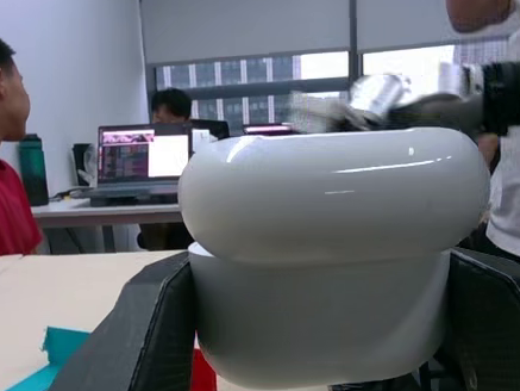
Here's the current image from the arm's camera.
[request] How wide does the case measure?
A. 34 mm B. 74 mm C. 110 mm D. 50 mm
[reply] D. 50 mm
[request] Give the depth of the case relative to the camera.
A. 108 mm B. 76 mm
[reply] B. 76 mm
